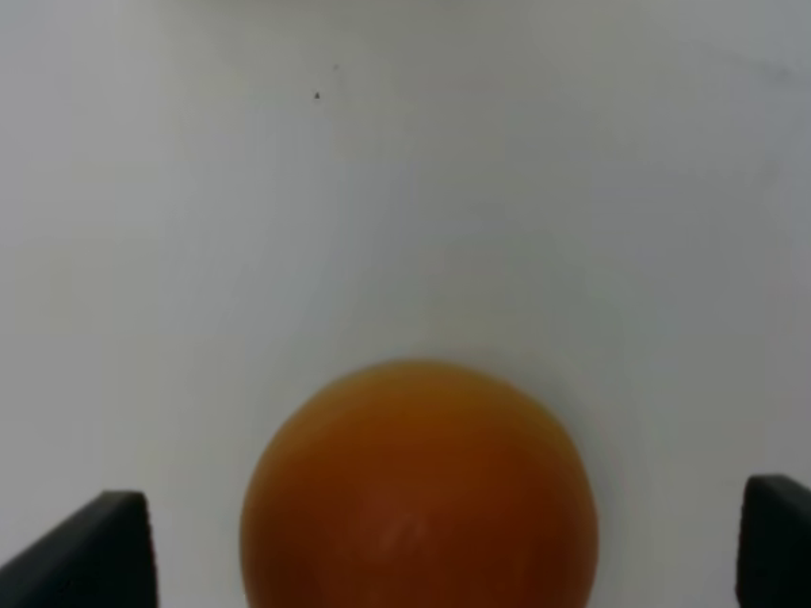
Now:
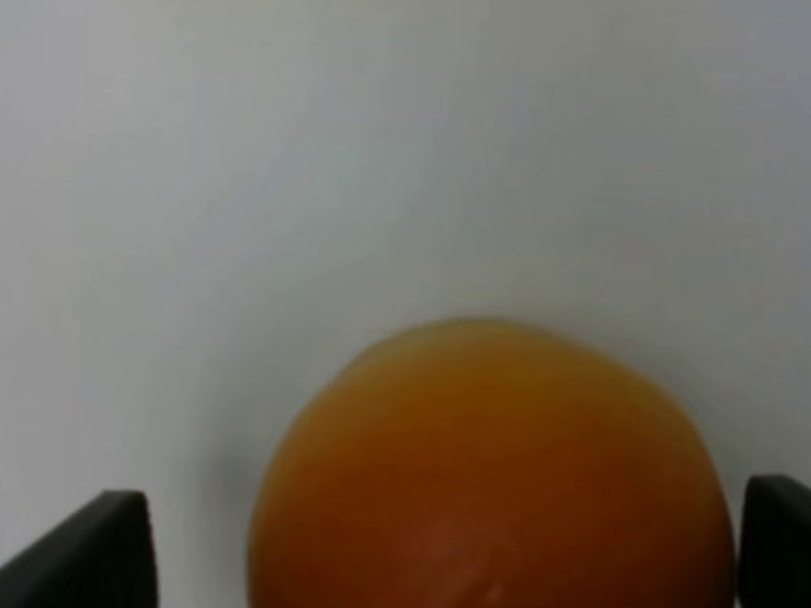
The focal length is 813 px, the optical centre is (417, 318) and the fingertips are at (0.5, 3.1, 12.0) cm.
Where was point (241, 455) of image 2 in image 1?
[231, 465]
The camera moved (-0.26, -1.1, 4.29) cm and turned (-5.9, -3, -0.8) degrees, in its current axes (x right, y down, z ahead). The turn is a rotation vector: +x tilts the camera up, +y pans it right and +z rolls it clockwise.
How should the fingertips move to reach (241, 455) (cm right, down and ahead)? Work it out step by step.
Same point in image 1: (231, 465)
Lens distortion: small
Without the rotation = (231, 465) rotated by (5.9, 3, 0.8) degrees = (276, 376)
Parallax in y = 376 - 455 = -79 px
Pixels from centre = 376 - 318 = 58 px
Depth = (focal length * move down - pixels from centre * move ahead) / parallax = (813 * (-1.1) - 58 * 4.29) / (-79) = (-894.3 - 248.82) / (-79) = -1143.12 / (-79) = 14.5 cm
Right of the camera = (x - centre x) * depth / focal length = (241 - 417) * 14.5 / 813 = -3.1 cm
Down from the camera = (y - centre y) * depth / focal length = (455 - 318) * 14.5 / 813 = 2.4 cm
From the fingertips = (right, down, depth) - fingertips = (-3.1, 2.4, 14.5) - (0.5, 3.1, 12.0) = (-3.6, -0.7, 2.5) cm
Between the fingers? no
